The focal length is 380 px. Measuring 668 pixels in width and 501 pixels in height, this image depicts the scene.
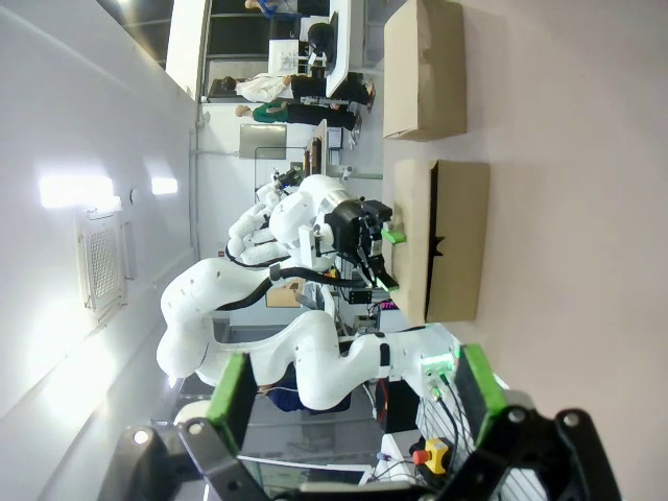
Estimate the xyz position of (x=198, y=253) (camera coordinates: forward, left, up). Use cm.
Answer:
(581.9, 220.3, 7.4)

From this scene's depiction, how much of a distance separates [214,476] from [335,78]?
1.986 meters

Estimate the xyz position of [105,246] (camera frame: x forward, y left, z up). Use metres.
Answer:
(2.667, 1.864, 0.088)

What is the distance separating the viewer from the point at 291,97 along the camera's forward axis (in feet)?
13.781

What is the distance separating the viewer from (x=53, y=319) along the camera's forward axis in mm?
1873

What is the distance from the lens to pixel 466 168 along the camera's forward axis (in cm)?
51.1

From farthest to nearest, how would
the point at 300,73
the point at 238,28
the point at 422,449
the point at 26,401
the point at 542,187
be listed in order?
the point at 238,28
the point at 300,73
the point at 26,401
the point at 422,449
the point at 542,187

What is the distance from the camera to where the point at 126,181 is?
3.113 metres

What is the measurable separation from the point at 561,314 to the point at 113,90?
3448 mm

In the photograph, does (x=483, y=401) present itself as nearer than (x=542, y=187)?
Yes

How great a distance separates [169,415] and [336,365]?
3707 mm

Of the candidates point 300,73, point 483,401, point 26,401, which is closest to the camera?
point 483,401

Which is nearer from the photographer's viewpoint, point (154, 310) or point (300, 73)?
point (154, 310)

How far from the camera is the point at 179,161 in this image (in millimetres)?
4804

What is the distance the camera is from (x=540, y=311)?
0.400 metres

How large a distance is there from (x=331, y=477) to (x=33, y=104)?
2.372 metres

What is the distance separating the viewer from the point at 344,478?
855 mm

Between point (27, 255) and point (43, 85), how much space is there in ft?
3.367

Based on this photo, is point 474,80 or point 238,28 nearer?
point 474,80

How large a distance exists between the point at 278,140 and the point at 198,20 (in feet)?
8.494

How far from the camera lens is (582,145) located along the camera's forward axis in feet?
1.043

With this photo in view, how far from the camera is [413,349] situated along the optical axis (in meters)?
0.879

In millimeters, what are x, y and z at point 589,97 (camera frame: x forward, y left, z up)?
(297, -261, 164)
